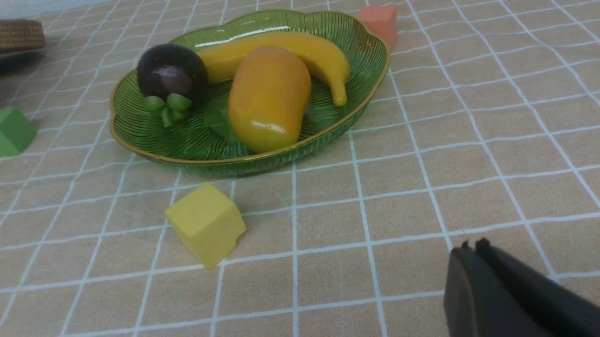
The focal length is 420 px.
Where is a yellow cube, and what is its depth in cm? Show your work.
Location: (206, 224)
Edge pixels: (184, 196), (233, 250)
Apparent size = sqrt((233 - 184)**2 + (250 - 196)**2) = 73 px
Real size ~ 4.7 cm
Depth = focal length * real size / apparent size = 420 * 4.7 / 73 = 27.0 cm
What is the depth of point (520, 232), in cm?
25.8
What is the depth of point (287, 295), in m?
0.253
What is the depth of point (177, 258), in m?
0.288
